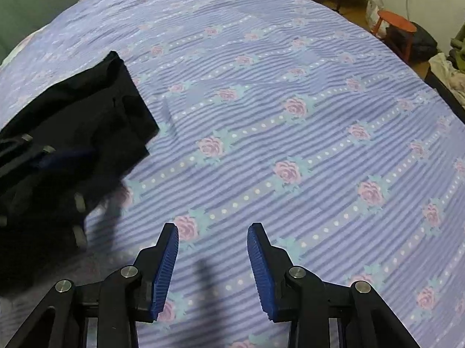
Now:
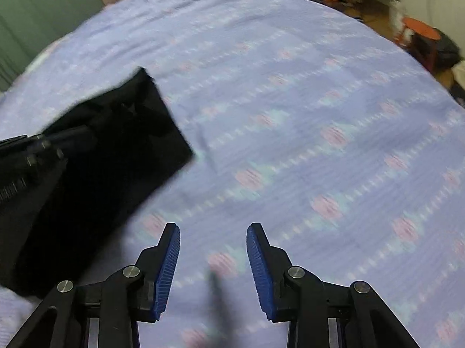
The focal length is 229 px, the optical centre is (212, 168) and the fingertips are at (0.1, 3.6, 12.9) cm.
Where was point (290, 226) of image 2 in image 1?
[252, 190]
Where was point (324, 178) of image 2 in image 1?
[286, 146]
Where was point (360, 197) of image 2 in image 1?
[322, 163]
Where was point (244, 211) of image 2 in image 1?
[208, 178]
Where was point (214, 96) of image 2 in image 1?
[181, 74]
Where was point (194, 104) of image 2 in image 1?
[162, 82]
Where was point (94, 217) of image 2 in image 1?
[67, 194]
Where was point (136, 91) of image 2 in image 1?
[107, 74]
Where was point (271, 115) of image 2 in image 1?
[236, 90]
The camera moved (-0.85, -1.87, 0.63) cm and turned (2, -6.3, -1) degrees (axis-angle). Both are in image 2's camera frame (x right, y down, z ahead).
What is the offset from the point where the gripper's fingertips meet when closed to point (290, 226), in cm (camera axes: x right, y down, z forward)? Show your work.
Same point in image 1: (252, 190)
Lens distortion: too large to triangulate
Depth ≈ 15.0 cm
Right of the camera ≈ 5.4 cm
Down from the camera ≈ 4.1 cm
Offset = (right, down, depth) - fingertips = (5.4, 4.1, 15.0) - (0.1, 3.6, 12.9) = (5.3, 0.5, 2.1) cm
Between the fingers? no
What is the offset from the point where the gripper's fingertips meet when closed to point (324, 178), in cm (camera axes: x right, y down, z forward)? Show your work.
Same point in image 1: (286, 146)
Lens distortion: too large to triangulate
Depth ≈ 16.0 cm
Right of the camera ≈ 8.6 cm
Down from the camera ≈ 0.8 cm
Offset = (right, down, depth) - fingertips = (8.6, 0.8, 16.0) - (0.1, 3.6, 12.9) = (8.5, -2.8, 3.1) cm
Between the fingers? no
